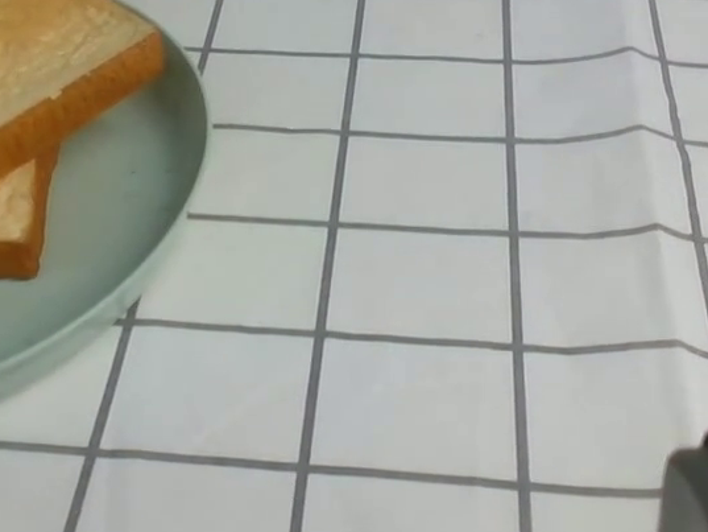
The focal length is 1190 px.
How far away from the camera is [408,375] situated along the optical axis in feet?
0.933

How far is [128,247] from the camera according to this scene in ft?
1.006

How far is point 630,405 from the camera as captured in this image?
27.8 cm

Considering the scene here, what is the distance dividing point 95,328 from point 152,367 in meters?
0.017

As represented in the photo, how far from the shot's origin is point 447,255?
0.313m

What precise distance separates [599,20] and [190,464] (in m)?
0.208

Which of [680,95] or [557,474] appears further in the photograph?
[680,95]

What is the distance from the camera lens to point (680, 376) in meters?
0.284

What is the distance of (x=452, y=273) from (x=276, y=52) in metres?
0.111

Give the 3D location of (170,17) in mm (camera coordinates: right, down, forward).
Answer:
(-61, -82, 393)

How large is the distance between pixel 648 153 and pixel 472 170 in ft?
0.161

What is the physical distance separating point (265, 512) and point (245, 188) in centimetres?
10.6

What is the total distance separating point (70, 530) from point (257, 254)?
0.091 meters

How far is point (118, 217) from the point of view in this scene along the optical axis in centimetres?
31.6

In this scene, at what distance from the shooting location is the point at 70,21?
309 millimetres

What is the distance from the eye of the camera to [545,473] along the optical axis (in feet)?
0.869

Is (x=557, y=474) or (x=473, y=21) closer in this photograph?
(x=557, y=474)

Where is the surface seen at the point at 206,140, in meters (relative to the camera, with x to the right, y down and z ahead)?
(-0.040, -0.034, 0.323)

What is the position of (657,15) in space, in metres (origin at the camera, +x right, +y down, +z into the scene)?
(0.097, -0.081, 0.391)

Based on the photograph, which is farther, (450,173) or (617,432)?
(450,173)

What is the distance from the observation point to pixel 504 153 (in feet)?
1.121
